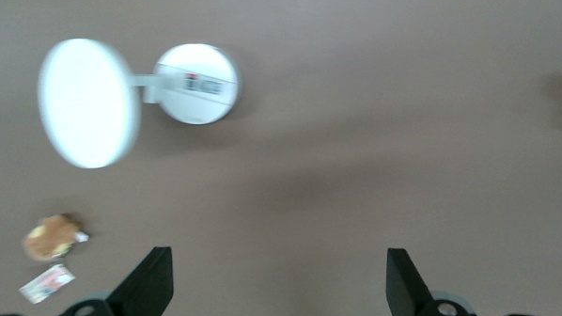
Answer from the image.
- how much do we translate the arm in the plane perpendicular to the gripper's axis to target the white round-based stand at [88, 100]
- left: 18.0 centimeters / up: 6.5 centimeters
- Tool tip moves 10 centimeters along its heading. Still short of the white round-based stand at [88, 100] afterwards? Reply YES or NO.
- YES
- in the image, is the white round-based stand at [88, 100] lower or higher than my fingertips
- higher
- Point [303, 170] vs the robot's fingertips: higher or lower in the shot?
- higher
